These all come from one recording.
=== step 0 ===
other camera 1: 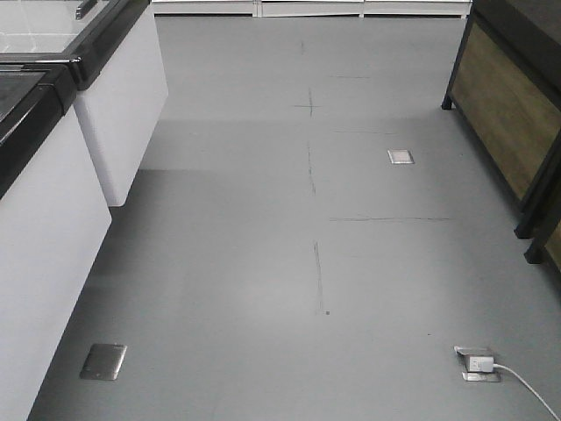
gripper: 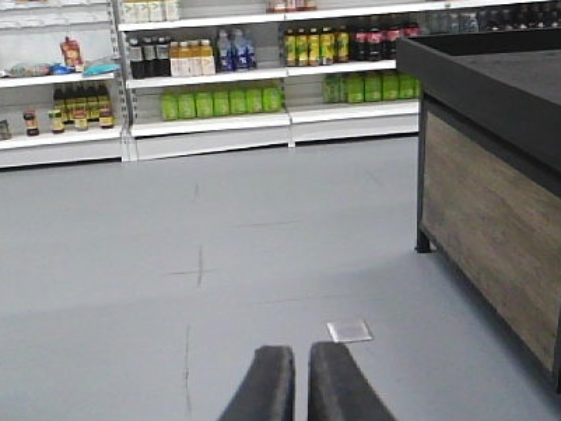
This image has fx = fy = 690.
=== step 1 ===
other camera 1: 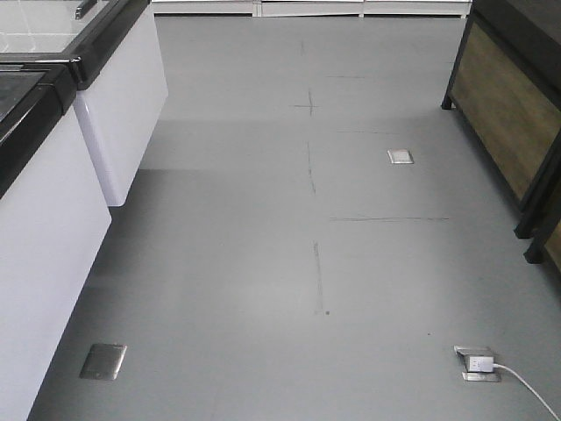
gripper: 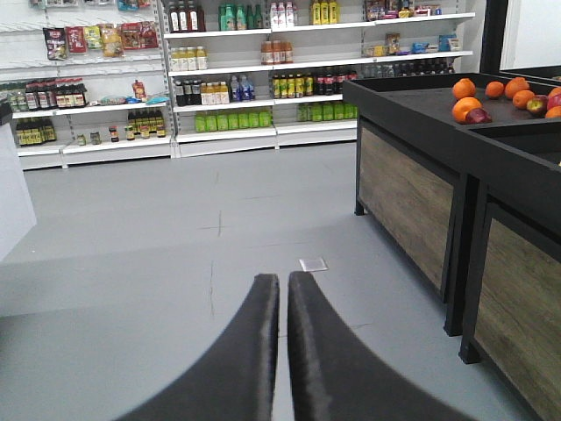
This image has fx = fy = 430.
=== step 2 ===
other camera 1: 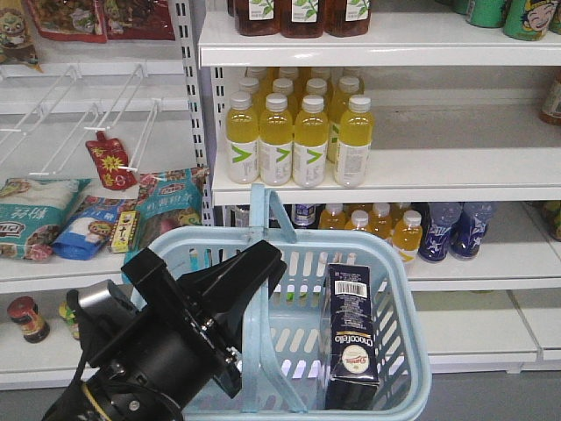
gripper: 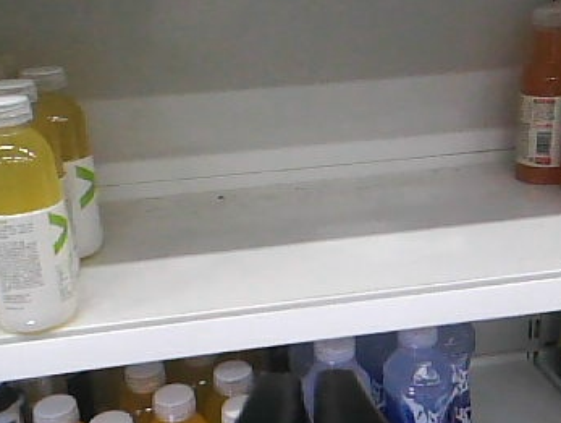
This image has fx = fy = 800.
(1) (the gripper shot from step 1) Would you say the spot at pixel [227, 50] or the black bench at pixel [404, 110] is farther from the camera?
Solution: The spot at pixel [227, 50].
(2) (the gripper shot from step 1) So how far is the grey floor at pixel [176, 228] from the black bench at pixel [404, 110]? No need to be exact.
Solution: About 1.5 m.
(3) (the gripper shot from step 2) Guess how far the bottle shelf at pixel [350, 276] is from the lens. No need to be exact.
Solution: About 0.7 m.
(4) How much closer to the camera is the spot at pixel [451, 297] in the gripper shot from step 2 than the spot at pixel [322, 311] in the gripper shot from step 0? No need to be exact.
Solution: 1.5 m.
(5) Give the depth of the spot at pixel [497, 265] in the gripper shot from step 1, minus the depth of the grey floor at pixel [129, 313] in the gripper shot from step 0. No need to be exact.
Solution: -1.1 m.
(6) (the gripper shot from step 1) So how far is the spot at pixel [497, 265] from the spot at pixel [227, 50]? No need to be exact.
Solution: About 3.5 m.
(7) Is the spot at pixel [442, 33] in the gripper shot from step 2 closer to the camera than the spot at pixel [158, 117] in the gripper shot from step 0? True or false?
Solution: True.
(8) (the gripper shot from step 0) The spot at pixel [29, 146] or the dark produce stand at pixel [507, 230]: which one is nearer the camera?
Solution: The dark produce stand at pixel [507, 230].
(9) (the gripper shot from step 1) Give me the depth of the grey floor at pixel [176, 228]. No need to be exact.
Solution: About 2.5 m.
